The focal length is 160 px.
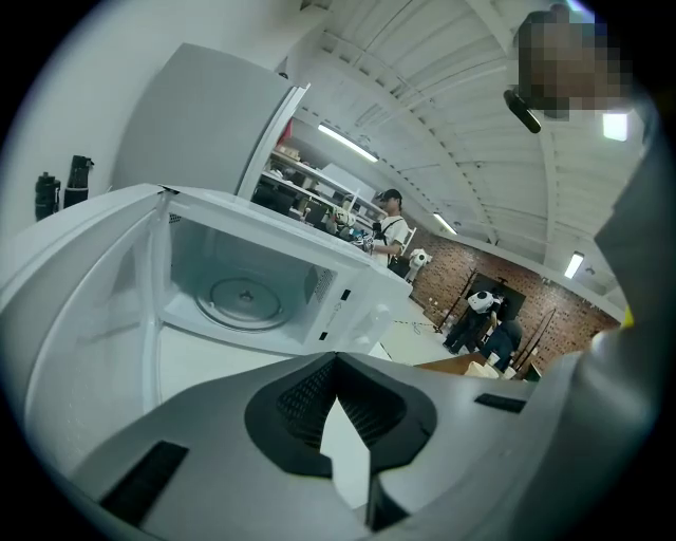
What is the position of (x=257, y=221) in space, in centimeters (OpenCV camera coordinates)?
(-10.6, -6.5, 19.2)

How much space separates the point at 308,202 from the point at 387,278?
2562 millimetres

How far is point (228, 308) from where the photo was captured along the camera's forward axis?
11.62 inches

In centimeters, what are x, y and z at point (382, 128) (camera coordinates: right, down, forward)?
(72.8, -231.1, 203.4)

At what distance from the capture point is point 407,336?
2625 mm

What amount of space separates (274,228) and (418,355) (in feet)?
9.114

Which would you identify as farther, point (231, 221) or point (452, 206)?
point (452, 206)

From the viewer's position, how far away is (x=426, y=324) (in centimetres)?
356.0

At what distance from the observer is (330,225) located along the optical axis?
5.433 ft

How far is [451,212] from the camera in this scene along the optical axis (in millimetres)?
3548

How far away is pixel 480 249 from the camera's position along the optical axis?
3600 mm

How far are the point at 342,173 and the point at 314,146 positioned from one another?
109.6 centimetres

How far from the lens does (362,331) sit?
0.922ft

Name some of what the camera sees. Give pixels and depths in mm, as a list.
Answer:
- turntable (244, 300): 337 mm
- microwave (316, 276): 360 mm

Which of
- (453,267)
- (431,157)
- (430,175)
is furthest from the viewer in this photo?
(453,267)

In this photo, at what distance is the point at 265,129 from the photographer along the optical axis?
1.329ft

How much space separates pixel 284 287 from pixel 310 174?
3188 mm

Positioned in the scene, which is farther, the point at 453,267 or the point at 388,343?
the point at 453,267
